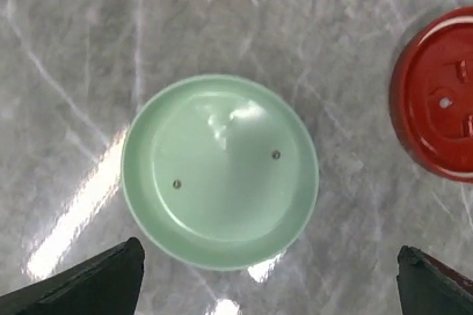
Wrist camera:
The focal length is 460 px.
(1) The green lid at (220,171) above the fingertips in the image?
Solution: Yes.
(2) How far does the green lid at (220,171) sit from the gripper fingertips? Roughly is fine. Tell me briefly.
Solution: The straight-line distance between the gripper tips and the green lid at (220,171) is 0.14m.
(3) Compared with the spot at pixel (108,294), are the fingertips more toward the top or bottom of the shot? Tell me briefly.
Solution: The fingertips are closer to the top edge than the spot at pixel (108,294).
